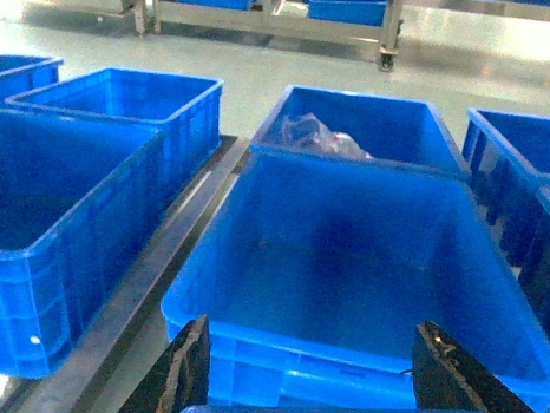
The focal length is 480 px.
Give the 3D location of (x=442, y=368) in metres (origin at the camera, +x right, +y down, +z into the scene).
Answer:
(0.027, 0.027, 0.076)

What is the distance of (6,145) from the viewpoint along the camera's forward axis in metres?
0.848

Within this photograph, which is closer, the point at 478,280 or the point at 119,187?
the point at 478,280

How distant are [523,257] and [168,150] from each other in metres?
0.627

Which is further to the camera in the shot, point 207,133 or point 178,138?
point 207,133

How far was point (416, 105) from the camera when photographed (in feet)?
3.657

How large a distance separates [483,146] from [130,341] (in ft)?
2.591

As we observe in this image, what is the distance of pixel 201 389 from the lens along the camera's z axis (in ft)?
0.268

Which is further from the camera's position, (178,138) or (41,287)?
(178,138)

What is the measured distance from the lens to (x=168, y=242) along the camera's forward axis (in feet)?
2.634

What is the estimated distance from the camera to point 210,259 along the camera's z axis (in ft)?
1.618

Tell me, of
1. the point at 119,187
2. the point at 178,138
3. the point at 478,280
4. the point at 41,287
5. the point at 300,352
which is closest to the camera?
the point at 300,352

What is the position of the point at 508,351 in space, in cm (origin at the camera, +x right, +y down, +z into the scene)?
(21.9, 13.6, 44.0)

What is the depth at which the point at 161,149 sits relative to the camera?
81.7 centimetres

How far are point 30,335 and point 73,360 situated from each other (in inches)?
2.80

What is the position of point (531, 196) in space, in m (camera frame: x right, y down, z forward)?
(0.398, -0.015, 0.740)

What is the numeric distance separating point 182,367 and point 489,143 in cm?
100.2

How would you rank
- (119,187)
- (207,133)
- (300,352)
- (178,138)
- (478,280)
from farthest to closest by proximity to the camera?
(207,133) → (178,138) → (119,187) → (478,280) → (300,352)

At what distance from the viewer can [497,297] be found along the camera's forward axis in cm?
48.9

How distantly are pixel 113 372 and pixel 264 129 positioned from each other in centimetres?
49.0

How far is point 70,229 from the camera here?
51.2 cm

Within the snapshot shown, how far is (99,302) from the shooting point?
0.620 meters

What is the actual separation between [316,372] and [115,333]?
320 millimetres
